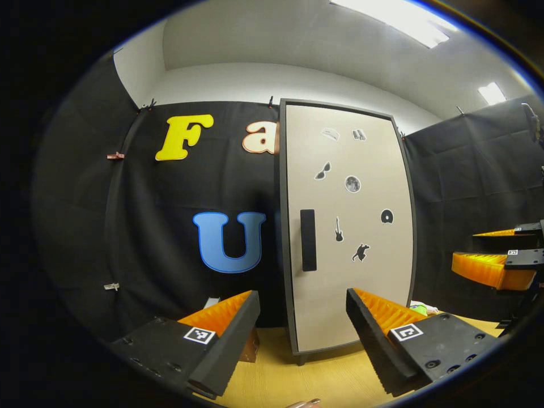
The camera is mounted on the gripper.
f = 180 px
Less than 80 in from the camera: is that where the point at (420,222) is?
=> yes
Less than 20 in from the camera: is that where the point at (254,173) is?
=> no
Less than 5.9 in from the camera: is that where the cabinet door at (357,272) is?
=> no
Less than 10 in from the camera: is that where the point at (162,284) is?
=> no
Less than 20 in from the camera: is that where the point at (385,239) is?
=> yes
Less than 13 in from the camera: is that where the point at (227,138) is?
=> no
